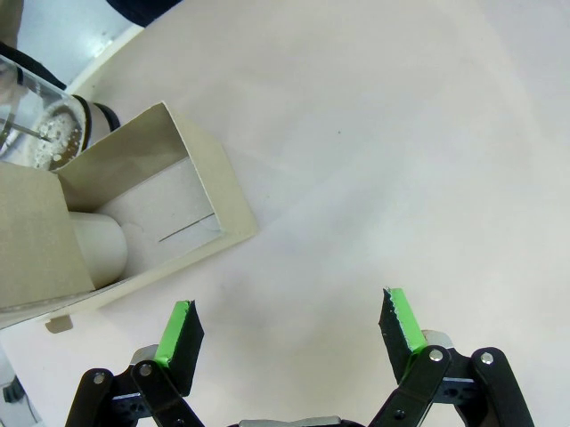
(1) Range to the spot at (405, 138)?
Solution: About 23.7cm.
(2) How far does the spot at (297, 237) lie from the point of view of this shot?
Solution: About 24.3cm.
(3) In this image, which is closer: the spot at (25, 352) or the spot at (443, 112)?
Solution: The spot at (443, 112).
(4) How much distance lies between the spot at (443, 112) and the spot at (322, 347), point to point?
Solution: About 21.2cm.
(5) Depth to the spot at (322, 347), please.
Solution: About 23.3cm.
(6) I'd like the distance from the camera to the spot at (398, 321).
Solution: About 10.8cm.
